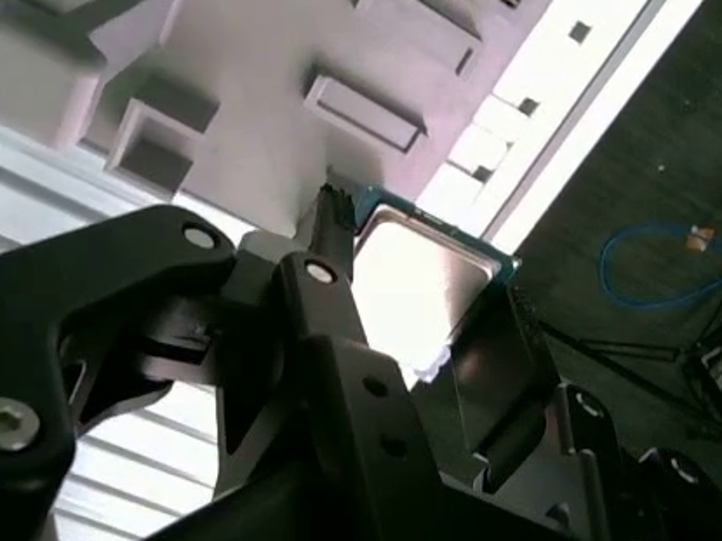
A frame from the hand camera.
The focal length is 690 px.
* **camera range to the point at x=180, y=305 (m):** 0.105
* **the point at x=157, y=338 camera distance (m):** 0.107
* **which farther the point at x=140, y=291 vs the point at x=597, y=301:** point at x=597, y=301
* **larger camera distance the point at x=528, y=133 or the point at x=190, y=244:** point at x=528, y=133
